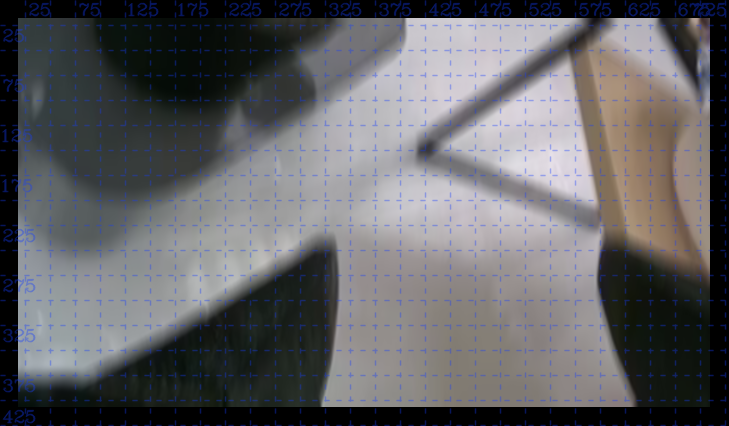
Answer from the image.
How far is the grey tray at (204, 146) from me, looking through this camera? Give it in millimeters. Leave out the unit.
296

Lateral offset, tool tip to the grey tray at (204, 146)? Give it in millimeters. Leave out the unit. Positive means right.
-122

